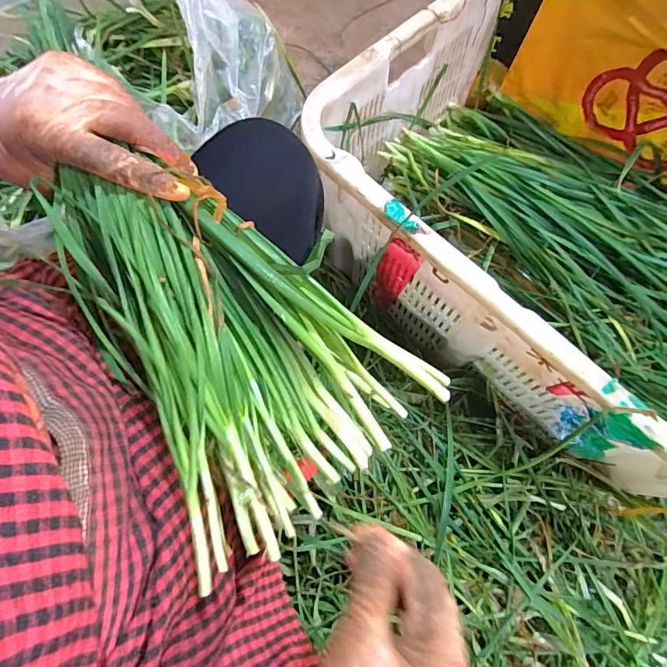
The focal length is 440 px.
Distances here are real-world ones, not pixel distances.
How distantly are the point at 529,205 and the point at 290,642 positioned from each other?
0.617 meters

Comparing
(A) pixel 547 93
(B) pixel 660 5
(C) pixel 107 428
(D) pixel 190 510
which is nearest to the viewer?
(D) pixel 190 510

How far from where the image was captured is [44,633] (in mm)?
159

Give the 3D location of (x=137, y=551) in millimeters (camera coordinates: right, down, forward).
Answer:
(-118, 131, 264)

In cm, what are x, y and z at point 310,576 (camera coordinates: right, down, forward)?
(-2.9, 30.4, 55.0)

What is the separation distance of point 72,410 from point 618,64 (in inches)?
31.67

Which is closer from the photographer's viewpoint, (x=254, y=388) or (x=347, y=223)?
(x=254, y=388)

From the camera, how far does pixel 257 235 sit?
0.972 feet

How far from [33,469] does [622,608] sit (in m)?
0.707

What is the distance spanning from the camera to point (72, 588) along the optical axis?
18.1 centimetres

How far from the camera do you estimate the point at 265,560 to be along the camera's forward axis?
1.324 feet

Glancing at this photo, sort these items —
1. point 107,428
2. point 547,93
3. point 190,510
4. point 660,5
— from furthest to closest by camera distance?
1. point 547,93
2. point 660,5
3. point 107,428
4. point 190,510

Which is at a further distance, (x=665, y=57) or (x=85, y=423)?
(x=665, y=57)

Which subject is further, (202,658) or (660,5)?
(660,5)

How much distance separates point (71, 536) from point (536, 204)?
0.675m

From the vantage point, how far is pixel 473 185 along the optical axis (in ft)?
2.124

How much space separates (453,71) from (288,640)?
32.41 inches

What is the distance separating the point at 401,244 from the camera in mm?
551

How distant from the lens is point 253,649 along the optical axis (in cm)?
35.5

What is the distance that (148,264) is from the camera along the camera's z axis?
0.272 m

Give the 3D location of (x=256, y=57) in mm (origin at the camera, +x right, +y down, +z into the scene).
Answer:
(-93, -333, 529)

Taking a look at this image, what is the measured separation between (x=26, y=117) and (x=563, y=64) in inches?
29.79

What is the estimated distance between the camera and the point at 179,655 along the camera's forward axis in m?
0.276
